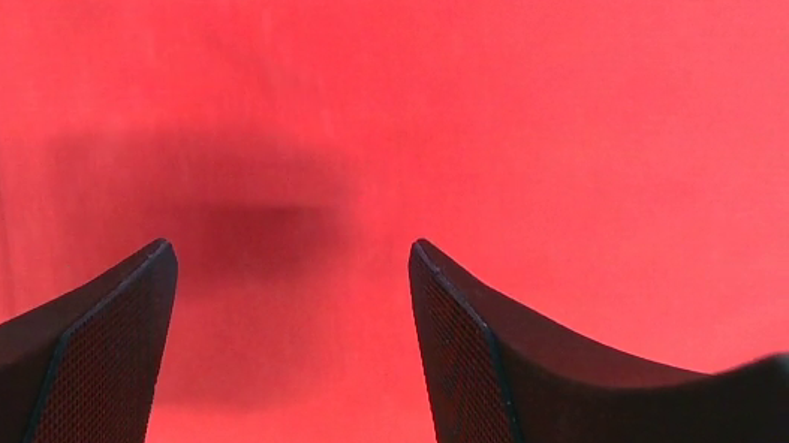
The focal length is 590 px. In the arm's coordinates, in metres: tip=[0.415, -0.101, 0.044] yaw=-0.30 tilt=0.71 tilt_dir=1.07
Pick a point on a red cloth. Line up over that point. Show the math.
Red cloth: pixel (295, 44)
Going straight down, the gripper lands at: (276, 224)
Error right in the picture ≈ 0.006 m
Error up in the picture ≈ 0.053 m
Picture right, in the arm's axes = (cos(yaw), sin(yaw)) = (cos(-0.30), sin(-0.30)) = (0.955, -0.296)
Picture up, in the arm's axes = (-sin(yaw), cos(yaw)) = (0.296, 0.955)
Move = error right × picture right + error up × picture up = 0.006 × (0.955, -0.296) + 0.053 × (0.296, 0.955) = (0.021, 0.049) m
Goal = tip + move = (0.415, -0.101) + (0.021, 0.049) = (0.436, -0.052) m
Distance to move = √(0.021² + 0.049²) = 0.053 m
Lined up before the move (within 0.02 m)? 0.053 ≥ 0.02, so no
